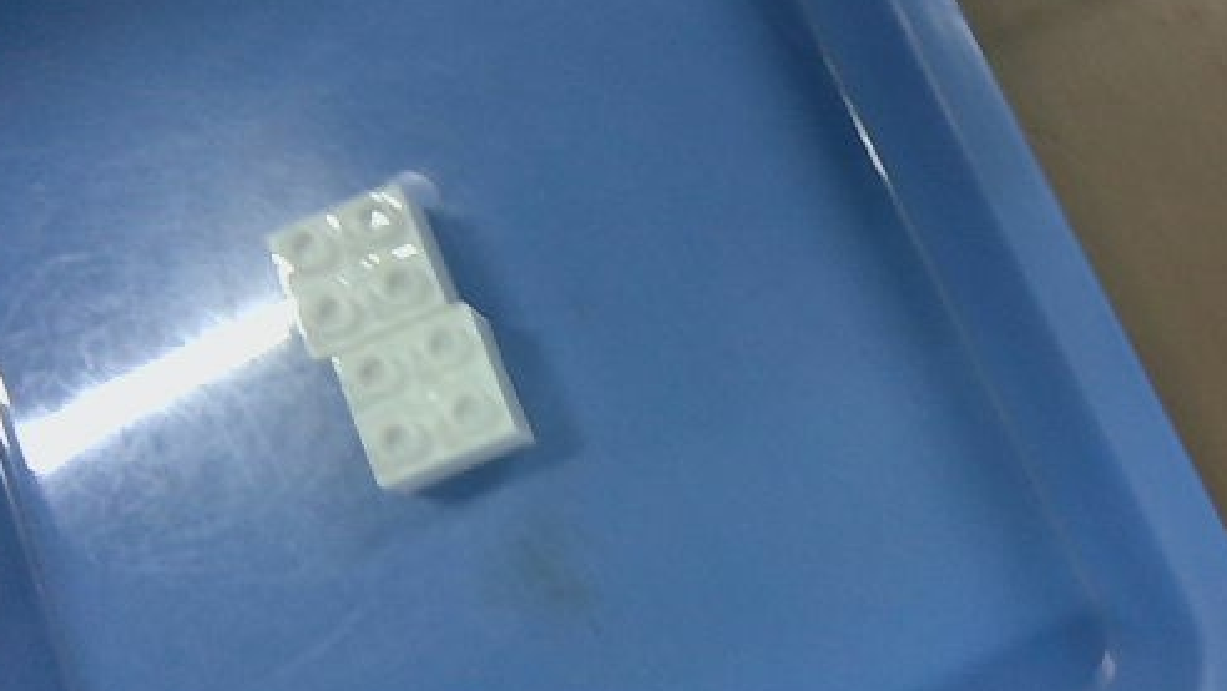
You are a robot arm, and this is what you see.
**Question:** Looking at this photo, what's the depth of the blue tray at (854,629) (inches)? No need to be exact. Number only.
**Answer:** 10

**Question:** Before the grasp: does the block at (427,387) fit within a 0.6in grip aperture?
**Answer:** No

